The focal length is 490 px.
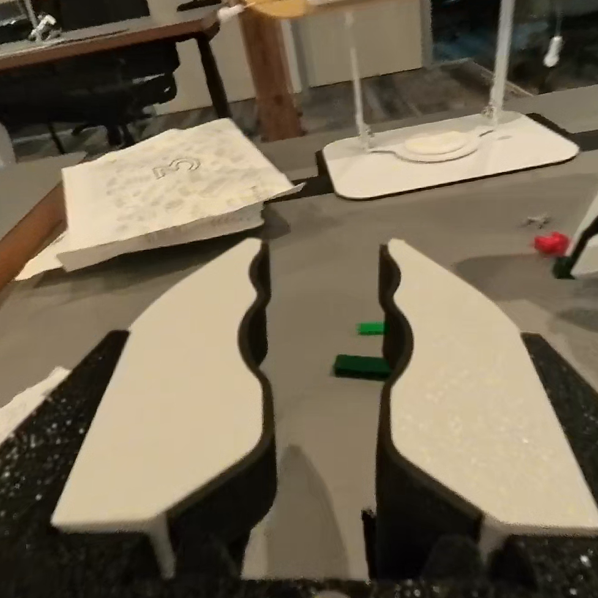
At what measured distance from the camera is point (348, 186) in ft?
1.49

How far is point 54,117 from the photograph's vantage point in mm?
2165

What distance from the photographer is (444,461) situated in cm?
7.0

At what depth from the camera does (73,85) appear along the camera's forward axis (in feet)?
5.46

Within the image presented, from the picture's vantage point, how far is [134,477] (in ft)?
0.23

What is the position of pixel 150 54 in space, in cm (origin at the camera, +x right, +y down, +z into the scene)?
(-47.1, -79.6, 159.1)

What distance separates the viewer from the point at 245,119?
10.708 feet

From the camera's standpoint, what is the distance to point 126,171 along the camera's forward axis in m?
0.46

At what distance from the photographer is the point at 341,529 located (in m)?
0.20

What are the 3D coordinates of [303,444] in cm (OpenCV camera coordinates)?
(0.3, 6.7, 23.4)

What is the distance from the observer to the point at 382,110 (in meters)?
2.93
